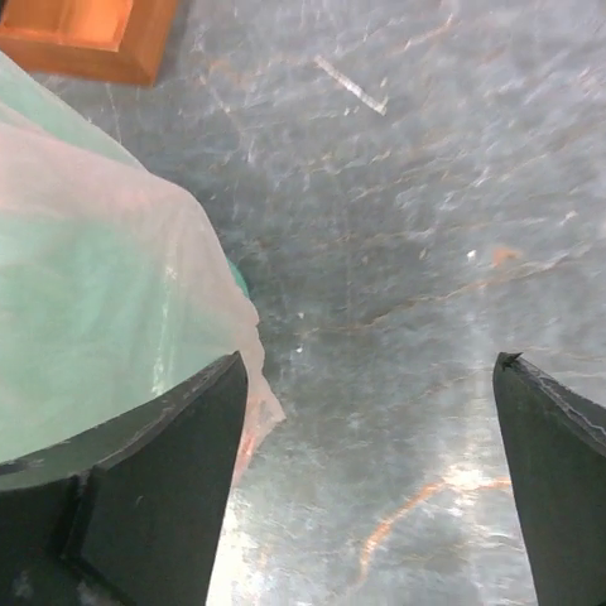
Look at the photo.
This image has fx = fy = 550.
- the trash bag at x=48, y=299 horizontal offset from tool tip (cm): left: 8
